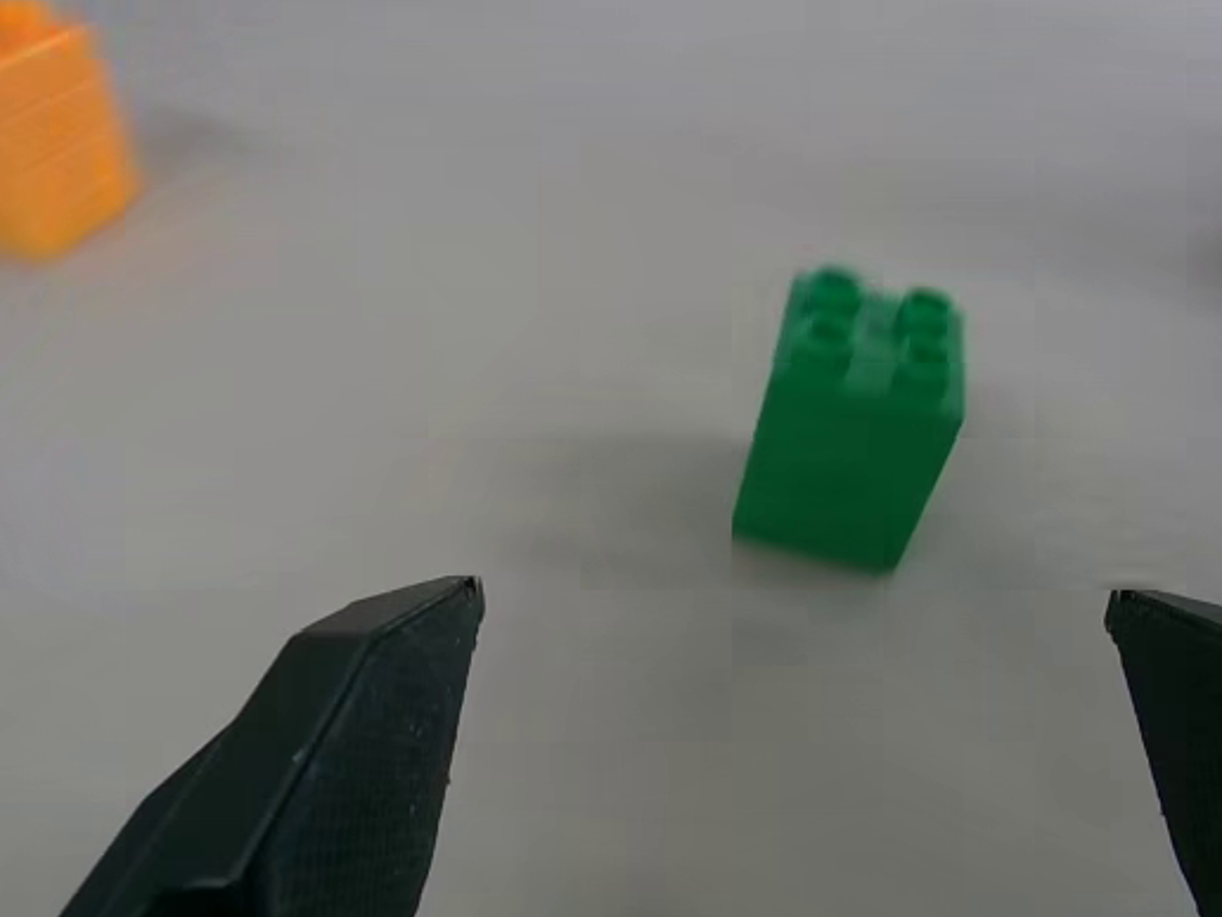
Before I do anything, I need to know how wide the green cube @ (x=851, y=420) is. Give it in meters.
Approximately 0.030m

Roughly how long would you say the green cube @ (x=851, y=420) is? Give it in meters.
Approximately 0.046m

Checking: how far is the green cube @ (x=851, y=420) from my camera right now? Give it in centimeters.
Approximately 14.3cm

